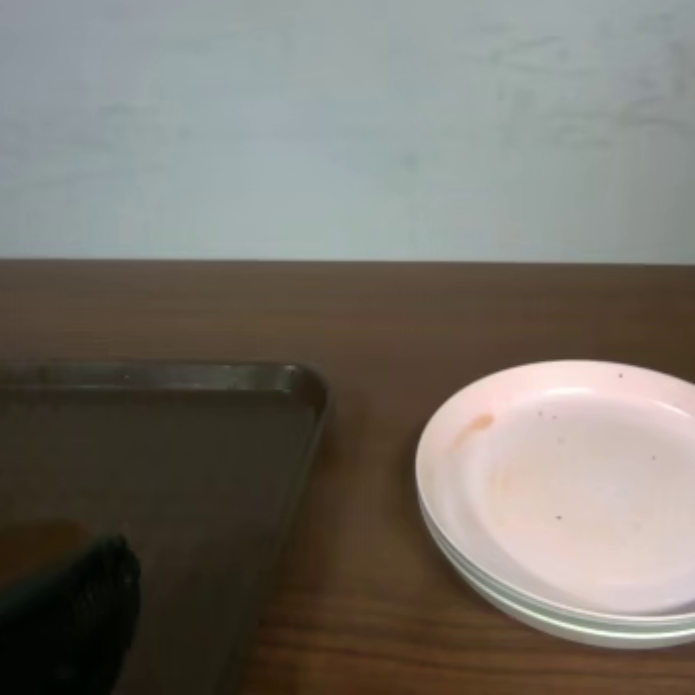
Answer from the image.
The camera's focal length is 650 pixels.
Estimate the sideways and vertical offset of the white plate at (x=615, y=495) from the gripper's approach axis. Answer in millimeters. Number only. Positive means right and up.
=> (82, -134)
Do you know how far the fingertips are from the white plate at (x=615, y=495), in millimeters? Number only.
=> 243
